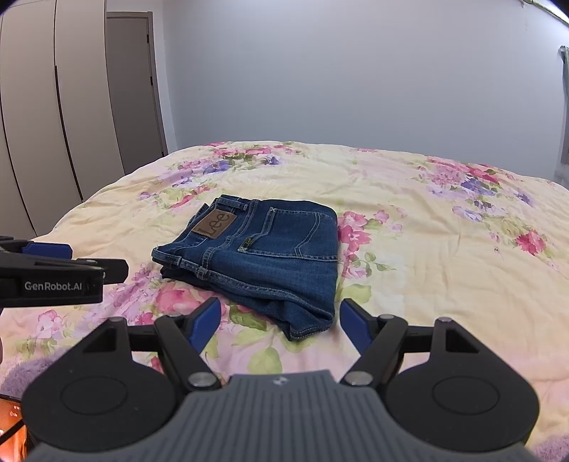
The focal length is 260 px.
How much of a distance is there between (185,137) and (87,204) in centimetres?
246.9

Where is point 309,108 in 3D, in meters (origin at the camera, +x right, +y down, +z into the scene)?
(0.229, -1.062, 1.993)

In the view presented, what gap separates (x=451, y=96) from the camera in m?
1.43

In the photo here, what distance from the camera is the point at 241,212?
0.48m

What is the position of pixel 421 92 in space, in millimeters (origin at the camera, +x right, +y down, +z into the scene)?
(1012, -1058, 1522)

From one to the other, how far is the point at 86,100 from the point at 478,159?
2849 mm

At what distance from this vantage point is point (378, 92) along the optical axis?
167.6 centimetres

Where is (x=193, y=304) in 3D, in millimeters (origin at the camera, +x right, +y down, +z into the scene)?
(-115, 86, 326)

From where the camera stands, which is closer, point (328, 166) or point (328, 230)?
point (328, 230)

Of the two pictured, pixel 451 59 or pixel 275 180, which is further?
pixel 451 59

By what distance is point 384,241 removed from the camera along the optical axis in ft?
1.44

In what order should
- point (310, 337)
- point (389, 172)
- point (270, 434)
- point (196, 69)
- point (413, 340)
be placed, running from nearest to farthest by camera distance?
1. point (270, 434)
2. point (413, 340)
3. point (310, 337)
4. point (389, 172)
5. point (196, 69)

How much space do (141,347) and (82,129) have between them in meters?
1.95

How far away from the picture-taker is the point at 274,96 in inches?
81.25

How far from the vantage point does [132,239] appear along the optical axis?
467 mm

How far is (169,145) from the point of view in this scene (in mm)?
2776

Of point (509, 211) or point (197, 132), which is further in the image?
point (197, 132)

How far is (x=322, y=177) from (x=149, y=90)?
2.63 meters

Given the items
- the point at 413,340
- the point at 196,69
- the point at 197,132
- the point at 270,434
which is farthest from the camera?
the point at 197,132

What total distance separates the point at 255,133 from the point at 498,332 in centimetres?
242.6

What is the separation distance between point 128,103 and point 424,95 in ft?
8.68

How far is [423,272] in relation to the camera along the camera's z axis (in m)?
0.36

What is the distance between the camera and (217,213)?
0.48m
